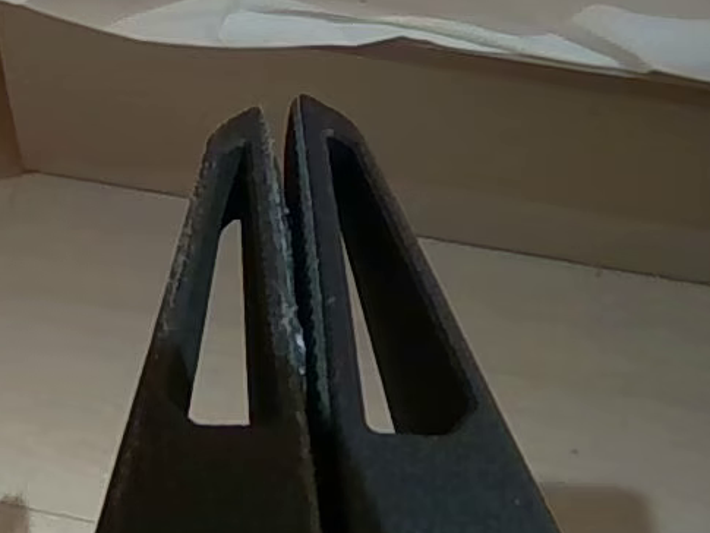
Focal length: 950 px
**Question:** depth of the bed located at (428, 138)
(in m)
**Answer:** 0.810 meters.

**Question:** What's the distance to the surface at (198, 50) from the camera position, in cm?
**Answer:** 74.4 centimeters.

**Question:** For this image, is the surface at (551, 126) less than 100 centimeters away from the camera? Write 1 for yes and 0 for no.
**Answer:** 1

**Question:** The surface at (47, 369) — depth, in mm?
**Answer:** 792 millimeters.

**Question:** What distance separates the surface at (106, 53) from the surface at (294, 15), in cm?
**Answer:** 22.2 centimeters.

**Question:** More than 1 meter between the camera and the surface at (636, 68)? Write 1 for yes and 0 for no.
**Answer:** 0

